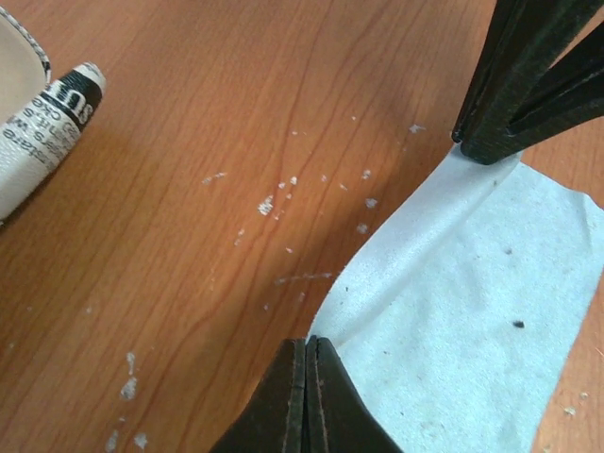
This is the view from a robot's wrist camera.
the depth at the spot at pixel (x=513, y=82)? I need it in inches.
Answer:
approx. 4 in
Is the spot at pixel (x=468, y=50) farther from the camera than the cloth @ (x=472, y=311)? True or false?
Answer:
true
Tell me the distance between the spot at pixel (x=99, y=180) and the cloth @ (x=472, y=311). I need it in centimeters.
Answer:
approx. 16 cm
